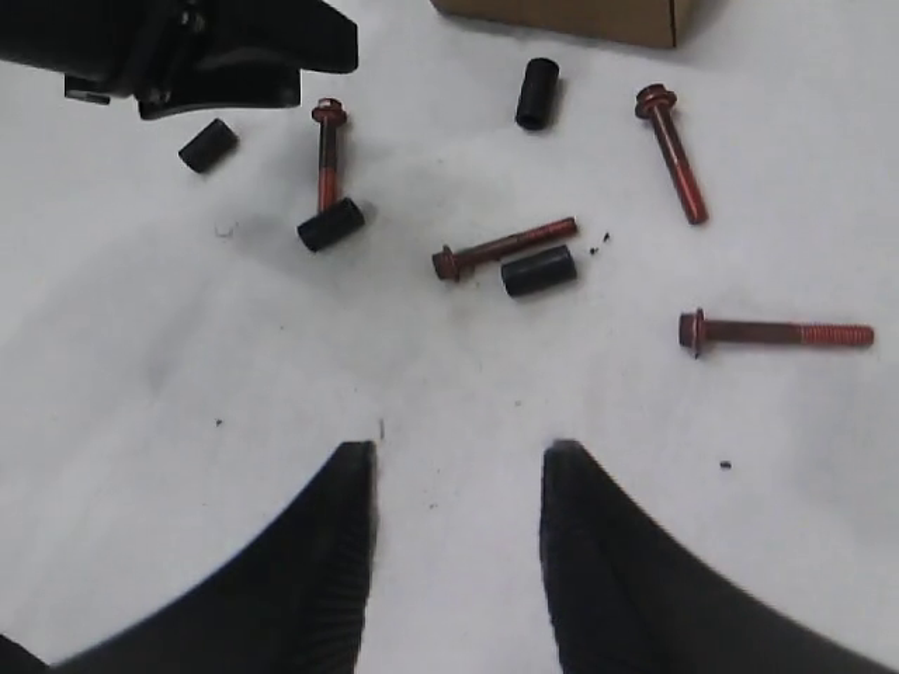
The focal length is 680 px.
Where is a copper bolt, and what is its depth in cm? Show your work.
Location: (656, 101)
Endpoints: (651, 86), (685, 214)
Size in pixels = sqrt((685 - 651)^2 + (214 - 86)^2) = 132 px
Physical size ≈ 6.7 cm
Depth = focal length * physical size / size in pixels = 680 * 6.7 / 132 = 34.5 cm
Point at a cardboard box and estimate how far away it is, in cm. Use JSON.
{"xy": [635, 21], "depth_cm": 34.7}
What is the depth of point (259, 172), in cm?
43.0
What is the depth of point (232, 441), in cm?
37.2
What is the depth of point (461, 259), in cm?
34.6
